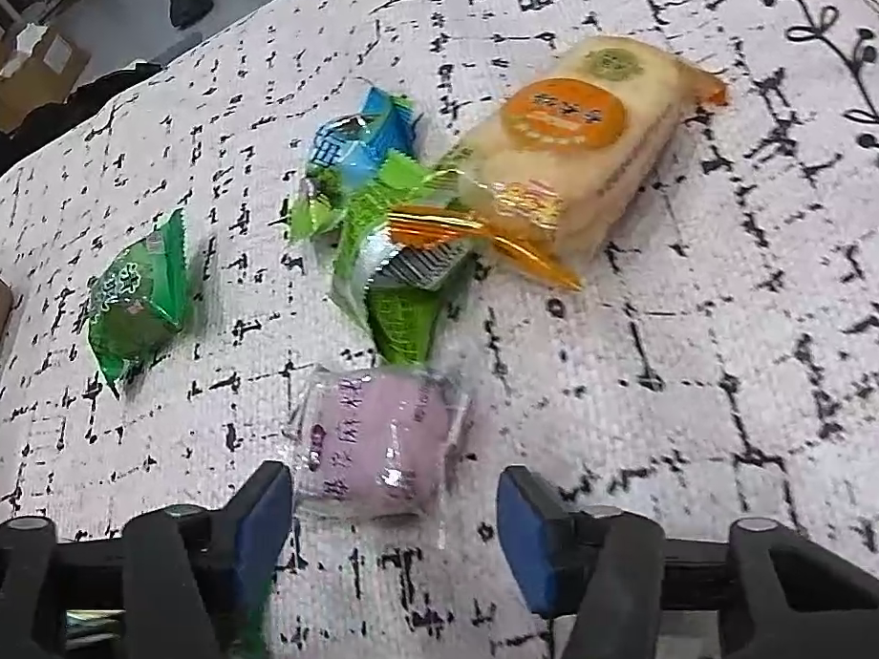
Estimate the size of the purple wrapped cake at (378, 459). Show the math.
Actual span ≈ 4.0 cm
Edges: (378, 368), (378, 518)
Apparent span = 518 − 368 = 150 px
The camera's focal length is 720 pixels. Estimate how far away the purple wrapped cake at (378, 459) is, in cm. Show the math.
Distance from the camera = focal length × actual span ÷ apparent span = 720 × 4.0 ÷ 150 = 19.2 cm
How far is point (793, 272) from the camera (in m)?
0.159
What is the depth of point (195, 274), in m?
0.281
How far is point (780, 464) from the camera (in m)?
0.139
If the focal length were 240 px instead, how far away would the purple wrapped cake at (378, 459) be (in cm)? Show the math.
Distance from the camera = focal length × actual span ÷ apparent span = 240 × 4.0 ÷ 150 = 6.4 cm
